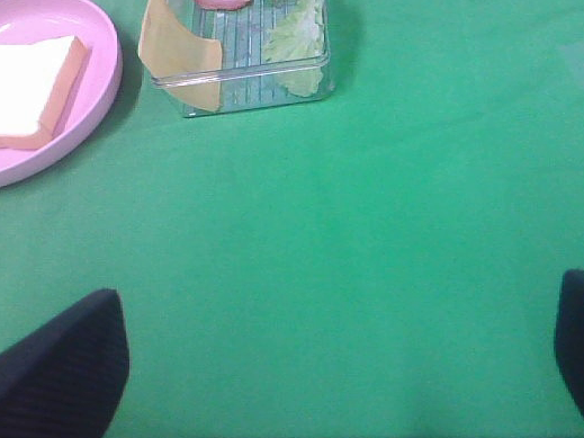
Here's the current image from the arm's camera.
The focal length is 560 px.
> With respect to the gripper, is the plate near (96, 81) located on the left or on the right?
To bring the tool in line with the plate near (96, 81), nudge it left.
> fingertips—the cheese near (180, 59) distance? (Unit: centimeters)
Right now, the cheese near (180, 59) is 36.4 cm from the gripper tips.
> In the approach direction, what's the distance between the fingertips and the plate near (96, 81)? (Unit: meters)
The fingertips would draw even with the plate near (96, 81) after a forward move of 0.371 m.
